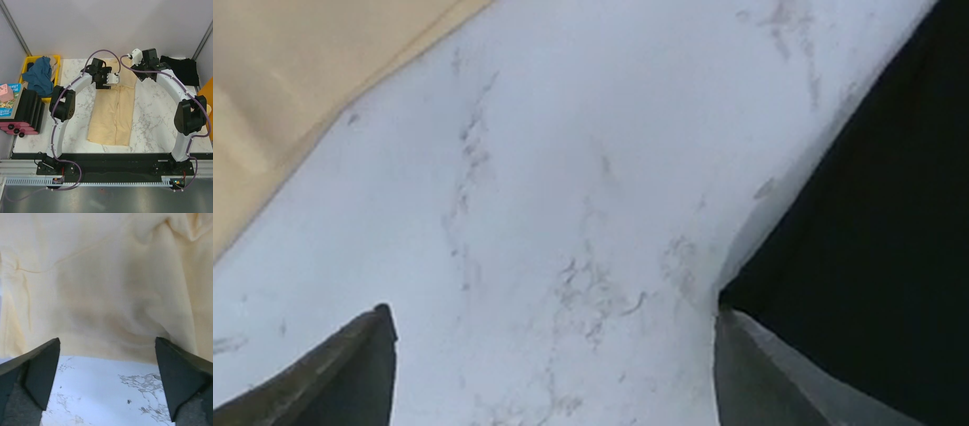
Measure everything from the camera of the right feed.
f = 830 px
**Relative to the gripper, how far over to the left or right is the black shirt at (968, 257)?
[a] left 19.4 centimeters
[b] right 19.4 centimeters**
b

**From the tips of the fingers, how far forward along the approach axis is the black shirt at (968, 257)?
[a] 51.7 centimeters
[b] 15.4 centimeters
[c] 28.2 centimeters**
b

